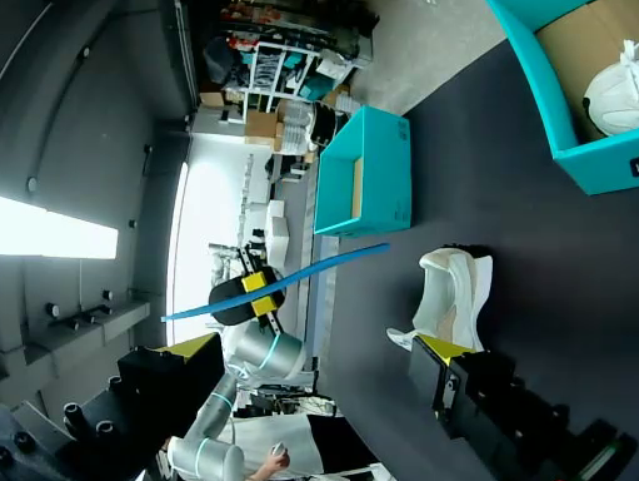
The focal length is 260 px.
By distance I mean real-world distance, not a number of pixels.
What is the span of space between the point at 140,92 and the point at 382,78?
12.446 ft

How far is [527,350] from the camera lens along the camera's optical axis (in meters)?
0.269

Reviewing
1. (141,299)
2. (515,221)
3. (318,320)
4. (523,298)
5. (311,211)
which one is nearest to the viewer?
(523,298)

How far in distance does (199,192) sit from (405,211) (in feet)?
15.406

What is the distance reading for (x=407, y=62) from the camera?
190.7 cm

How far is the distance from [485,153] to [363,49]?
314.2 cm

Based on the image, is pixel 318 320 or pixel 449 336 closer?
pixel 449 336

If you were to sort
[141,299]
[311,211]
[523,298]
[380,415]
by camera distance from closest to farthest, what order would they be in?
[523,298] → [380,415] → [311,211] → [141,299]

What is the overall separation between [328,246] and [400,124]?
2.297 ft

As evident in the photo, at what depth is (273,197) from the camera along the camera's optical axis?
15.337ft

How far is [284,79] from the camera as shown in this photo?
343.8 cm

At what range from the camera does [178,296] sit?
4.355 meters

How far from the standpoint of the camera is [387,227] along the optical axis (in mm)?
639

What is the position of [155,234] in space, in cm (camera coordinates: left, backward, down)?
(310.2, -429.6, -11.1)

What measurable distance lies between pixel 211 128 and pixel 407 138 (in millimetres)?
5025

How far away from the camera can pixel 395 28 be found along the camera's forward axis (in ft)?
6.768

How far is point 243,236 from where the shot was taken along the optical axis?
165.61 inches

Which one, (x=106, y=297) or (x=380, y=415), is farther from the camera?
(x=106, y=297)

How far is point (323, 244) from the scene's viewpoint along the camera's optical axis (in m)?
1.451

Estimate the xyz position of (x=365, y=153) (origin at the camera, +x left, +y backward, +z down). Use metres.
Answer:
(-0.106, -0.575, -0.200)

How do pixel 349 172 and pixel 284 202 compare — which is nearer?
pixel 349 172

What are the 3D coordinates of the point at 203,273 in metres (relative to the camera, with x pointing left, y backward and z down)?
(2.135, -4.478, 0.607)

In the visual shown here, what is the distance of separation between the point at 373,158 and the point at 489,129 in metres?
0.278
